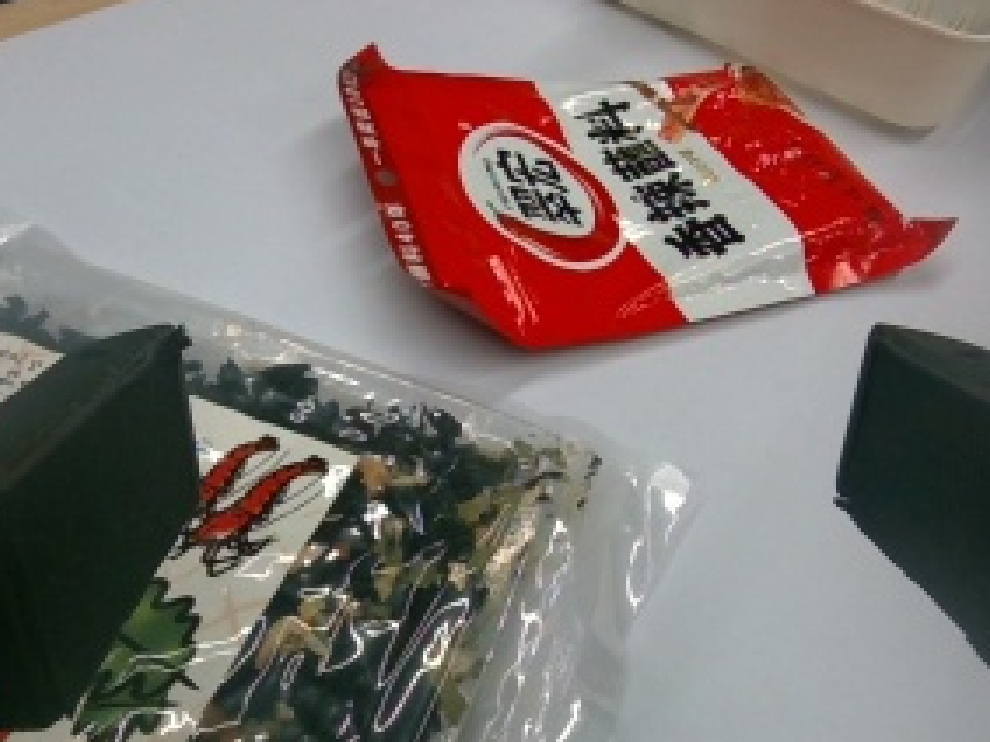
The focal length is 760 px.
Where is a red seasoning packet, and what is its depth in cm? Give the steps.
Position in the image: (617, 208)
Endpoints: (377, 192), (908, 218)
Size in the image = sqrt((908 - 377)^2 + (218 - 192)^2) = 532 px
True size ≈ 20.9 cm
Distance from the camera = focal length * true size / size in the image = 760 * 20.9 / 532 = 29.9 cm
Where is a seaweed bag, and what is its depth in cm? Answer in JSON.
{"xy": [362, 670], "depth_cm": 16.8}
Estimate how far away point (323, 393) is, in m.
0.225
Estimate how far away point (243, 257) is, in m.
0.279
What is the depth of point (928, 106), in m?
0.349
